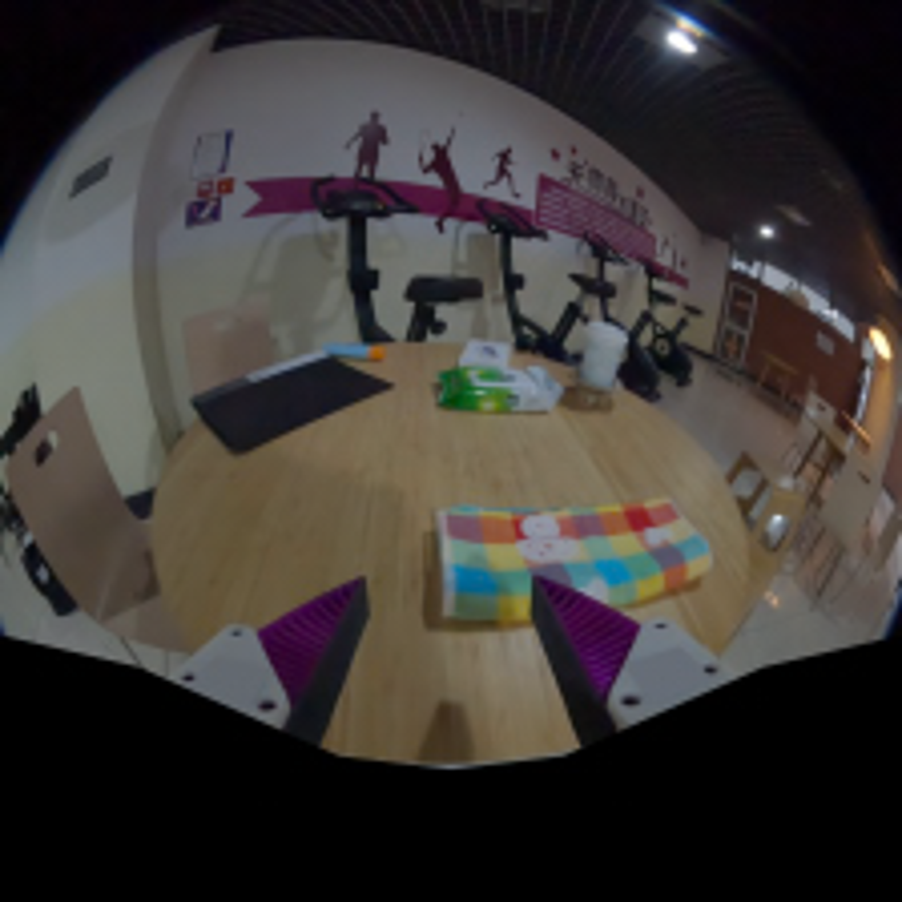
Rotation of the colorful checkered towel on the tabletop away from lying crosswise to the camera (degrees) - 6 deg
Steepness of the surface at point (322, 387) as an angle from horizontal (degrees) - 3 deg
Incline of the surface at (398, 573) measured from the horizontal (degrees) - 0 deg
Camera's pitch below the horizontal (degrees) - 33 deg
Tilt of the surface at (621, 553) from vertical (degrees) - 86 deg
